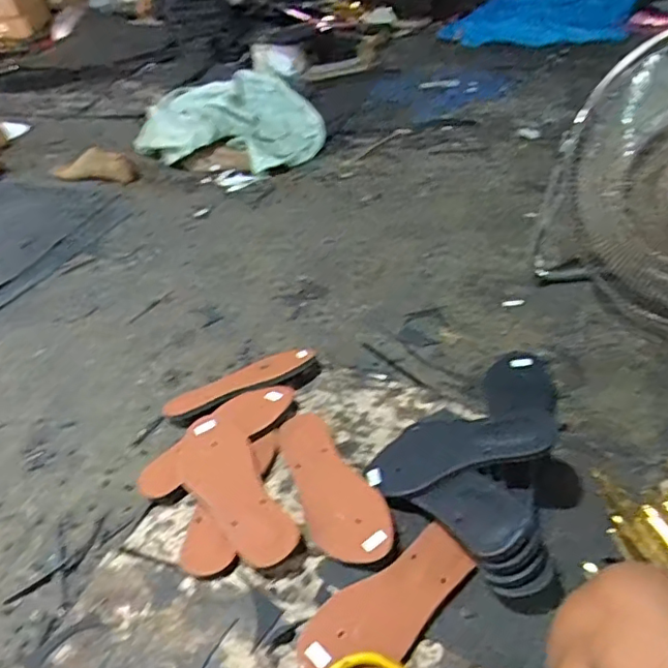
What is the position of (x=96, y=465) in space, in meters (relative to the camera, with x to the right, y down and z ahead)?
(-0.341, 0.190, 0.877)

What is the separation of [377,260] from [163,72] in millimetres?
1613

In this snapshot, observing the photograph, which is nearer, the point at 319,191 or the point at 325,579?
the point at 325,579

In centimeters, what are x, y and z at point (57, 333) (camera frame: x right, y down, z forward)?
(-52.1, -0.1, 114.9)

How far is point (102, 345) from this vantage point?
3.631 feet

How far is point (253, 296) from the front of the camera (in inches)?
47.12

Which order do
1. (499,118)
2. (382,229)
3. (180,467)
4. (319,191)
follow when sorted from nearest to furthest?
(180,467) < (382,229) < (319,191) < (499,118)

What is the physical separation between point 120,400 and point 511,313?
67.4cm

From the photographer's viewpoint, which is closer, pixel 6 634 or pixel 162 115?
pixel 6 634

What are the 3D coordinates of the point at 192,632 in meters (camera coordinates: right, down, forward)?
(-0.154, 0.326, 0.666)

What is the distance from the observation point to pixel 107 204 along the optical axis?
1547 mm

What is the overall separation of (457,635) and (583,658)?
0.185 metres

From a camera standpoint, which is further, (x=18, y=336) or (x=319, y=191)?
(x=319, y=191)

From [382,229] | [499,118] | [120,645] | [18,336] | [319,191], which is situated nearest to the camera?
[120,645]

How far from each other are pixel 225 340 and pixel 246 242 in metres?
0.336

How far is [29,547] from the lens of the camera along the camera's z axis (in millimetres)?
777

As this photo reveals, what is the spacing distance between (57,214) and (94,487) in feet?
3.006

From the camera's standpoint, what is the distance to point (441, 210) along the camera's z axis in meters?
1.403

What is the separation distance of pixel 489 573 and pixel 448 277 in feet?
2.099

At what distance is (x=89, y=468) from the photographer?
873mm

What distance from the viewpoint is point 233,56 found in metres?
2.279

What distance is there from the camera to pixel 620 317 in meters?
1.005

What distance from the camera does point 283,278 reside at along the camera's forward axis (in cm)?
122.0
